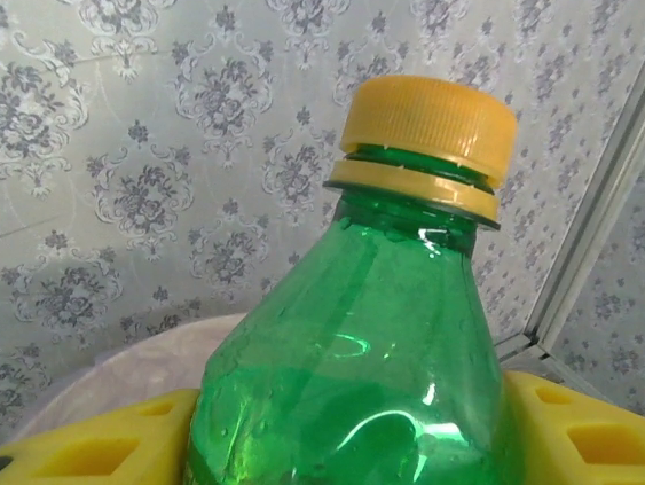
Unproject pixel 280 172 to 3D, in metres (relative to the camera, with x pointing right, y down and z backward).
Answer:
(-0.032, -0.054, -0.347)

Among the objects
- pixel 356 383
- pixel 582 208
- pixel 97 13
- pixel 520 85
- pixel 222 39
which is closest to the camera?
pixel 356 383

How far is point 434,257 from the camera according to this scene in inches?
2.96

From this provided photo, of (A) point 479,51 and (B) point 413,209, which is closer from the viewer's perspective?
(B) point 413,209

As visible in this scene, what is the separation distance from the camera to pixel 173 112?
28.4 centimetres

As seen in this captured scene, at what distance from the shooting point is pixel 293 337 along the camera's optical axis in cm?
7.0

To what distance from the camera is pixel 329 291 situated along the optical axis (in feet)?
0.240

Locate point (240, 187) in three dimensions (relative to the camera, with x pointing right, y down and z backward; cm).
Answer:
(-6.1, -4.1, -33.6)

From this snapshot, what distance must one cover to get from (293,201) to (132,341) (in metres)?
0.170

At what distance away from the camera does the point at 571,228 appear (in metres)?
0.663

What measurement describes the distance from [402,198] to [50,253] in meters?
0.285

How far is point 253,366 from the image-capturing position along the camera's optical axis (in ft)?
0.229

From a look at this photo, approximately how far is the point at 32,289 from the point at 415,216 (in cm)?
30.2

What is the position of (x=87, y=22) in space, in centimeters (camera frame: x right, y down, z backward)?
(-12.4, -11.6, -23.8)

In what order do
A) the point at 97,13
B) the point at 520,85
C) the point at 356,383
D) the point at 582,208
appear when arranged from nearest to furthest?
the point at 356,383
the point at 97,13
the point at 520,85
the point at 582,208

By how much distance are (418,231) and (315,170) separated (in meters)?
0.295

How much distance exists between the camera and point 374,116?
7.8cm

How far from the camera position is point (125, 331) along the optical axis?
35.1 cm

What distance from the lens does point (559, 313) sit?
0.737 meters

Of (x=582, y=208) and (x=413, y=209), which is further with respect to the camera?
(x=582, y=208)

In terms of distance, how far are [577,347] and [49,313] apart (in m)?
0.757

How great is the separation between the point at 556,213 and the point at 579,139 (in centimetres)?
11.5

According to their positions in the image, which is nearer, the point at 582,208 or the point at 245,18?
the point at 245,18
